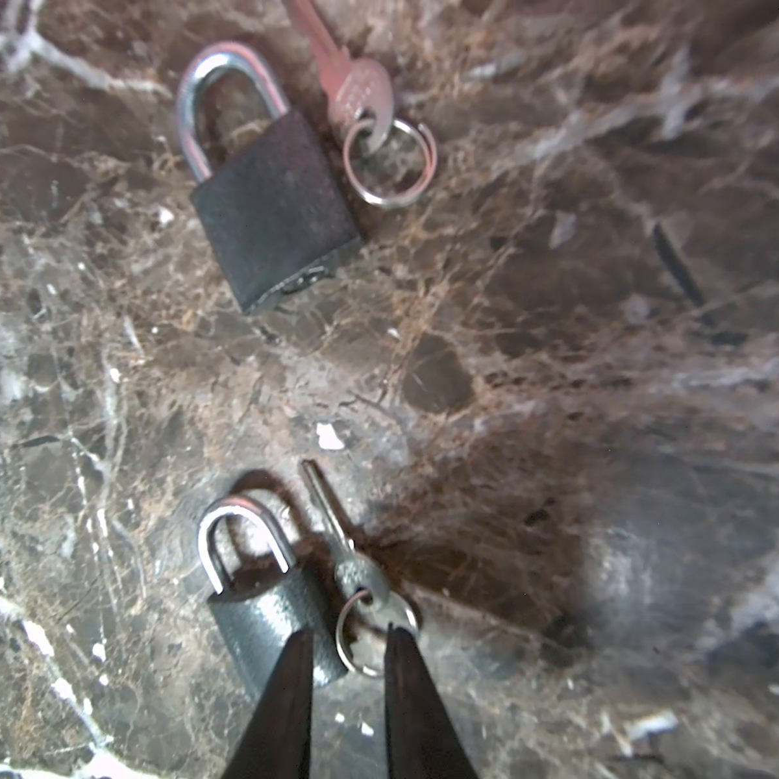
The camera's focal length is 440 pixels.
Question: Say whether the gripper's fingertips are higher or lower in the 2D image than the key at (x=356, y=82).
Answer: lower

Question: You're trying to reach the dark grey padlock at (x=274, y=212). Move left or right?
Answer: left

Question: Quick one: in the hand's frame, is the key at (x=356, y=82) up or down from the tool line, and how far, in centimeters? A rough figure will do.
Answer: up: 10 centimeters

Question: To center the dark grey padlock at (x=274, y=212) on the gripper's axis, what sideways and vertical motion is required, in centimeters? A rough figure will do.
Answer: left: 1 centimeter, then up: 8 centimeters

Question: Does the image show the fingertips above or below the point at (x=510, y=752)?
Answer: above

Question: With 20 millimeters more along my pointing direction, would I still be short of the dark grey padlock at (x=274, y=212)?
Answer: yep

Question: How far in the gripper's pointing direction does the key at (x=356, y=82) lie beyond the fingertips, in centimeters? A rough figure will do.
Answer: around 4 centimeters

